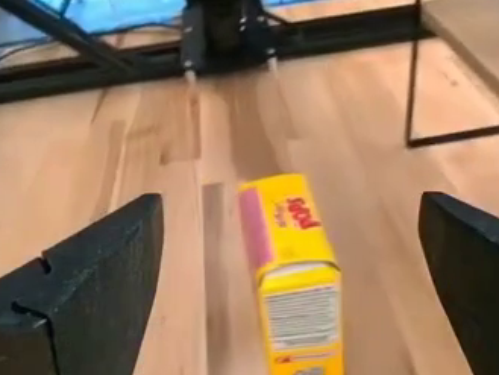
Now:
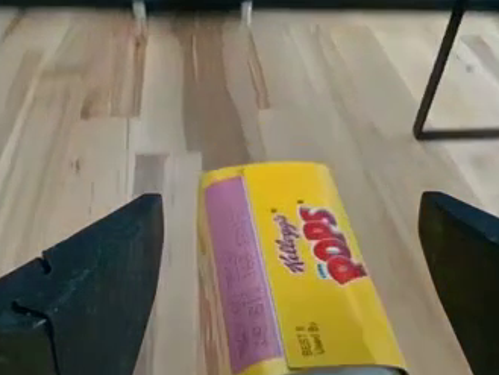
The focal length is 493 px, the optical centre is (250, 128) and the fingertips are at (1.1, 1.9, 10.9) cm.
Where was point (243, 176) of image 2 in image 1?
[257, 187]
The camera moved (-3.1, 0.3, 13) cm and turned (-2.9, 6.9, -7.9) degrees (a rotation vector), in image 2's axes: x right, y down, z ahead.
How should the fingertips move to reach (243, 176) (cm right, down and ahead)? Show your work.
Same point in image 1: (257, 187)
Lens distortion: small
Corrected for the turn = (257, 187) rotated by (2.9, -6.9, 7.9) degrees = (191, 158)
Parallax in x = 191 − 243 = -52 px
Pixels from centre = 191 − 250 = -59 px
Depth = (focal length × move right − pixels from centre × move ahead) / parallax = (493 × (-3.1) − (-59) × 13) / (-52) = (-1528.3 − (-767)) / (-52) = -761.3 / (-52) = 14.6 cm
Right of the camera = (x − centre x) × depth / focal length = (243 − 250) × 14.6 / 493 = -0.2 cm
Down from the camera = (y − centre y) × depth / focal length = (176 − 128) × 14.6 / 493 = 1.4 cm
From the fingertips = (right, down, depth) − fingertips = (-0.2, 1.4, 14.6) − (1.1, 1.9, 10.9) = (-1.3, -0.5, 3.7) cm
Between the fingers? no
